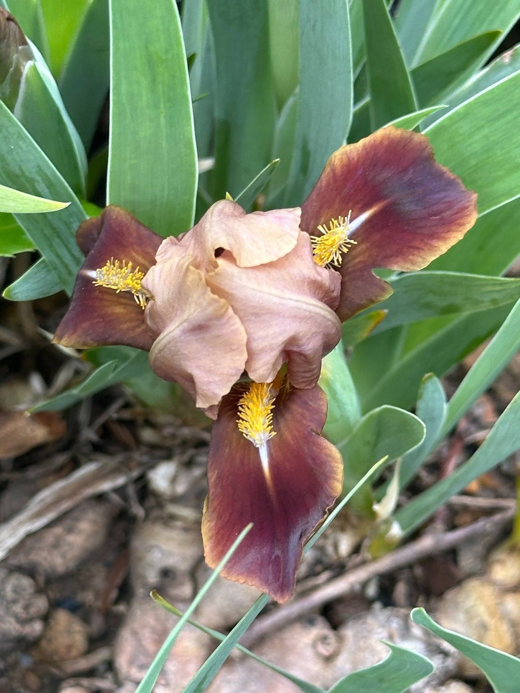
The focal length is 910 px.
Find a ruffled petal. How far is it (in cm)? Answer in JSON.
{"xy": [269, 490], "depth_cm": 14.0}
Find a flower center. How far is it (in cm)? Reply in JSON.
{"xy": [256, 413], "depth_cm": 14.2}
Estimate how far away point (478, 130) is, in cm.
14.7
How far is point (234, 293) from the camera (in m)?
0.127
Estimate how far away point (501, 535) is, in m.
0.211
